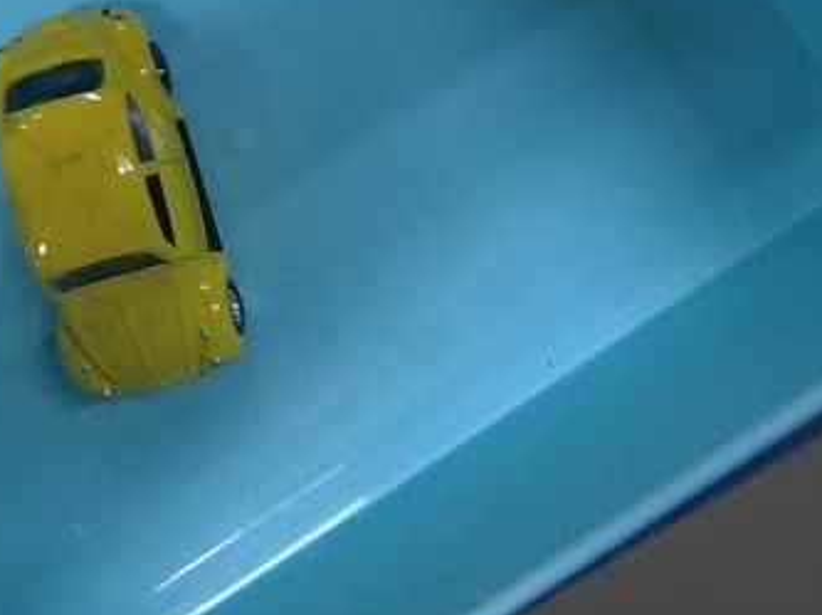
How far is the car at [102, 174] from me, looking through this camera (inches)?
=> Estimated at 11.5 inches.
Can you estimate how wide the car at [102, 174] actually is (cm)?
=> About 4.8 centimetres across.
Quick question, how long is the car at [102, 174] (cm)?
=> Approximately 10.6 centimetres.
